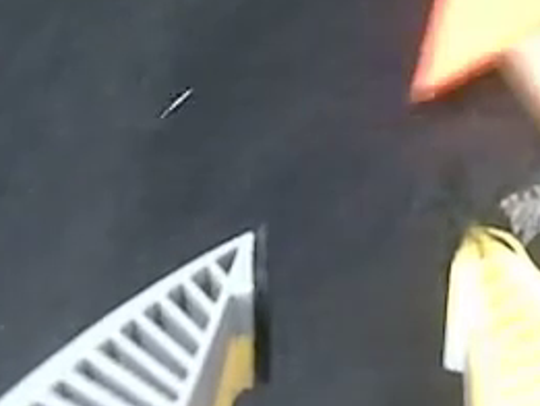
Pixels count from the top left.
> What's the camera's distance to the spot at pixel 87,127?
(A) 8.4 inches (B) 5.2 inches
(A)
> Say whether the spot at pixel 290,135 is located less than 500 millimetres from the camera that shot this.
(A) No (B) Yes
(B)
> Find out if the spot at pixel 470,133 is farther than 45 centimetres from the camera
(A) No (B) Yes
(A)
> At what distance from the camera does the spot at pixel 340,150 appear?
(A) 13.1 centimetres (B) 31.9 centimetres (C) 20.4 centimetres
(C)
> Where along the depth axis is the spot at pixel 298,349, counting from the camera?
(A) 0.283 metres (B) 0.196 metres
(B)
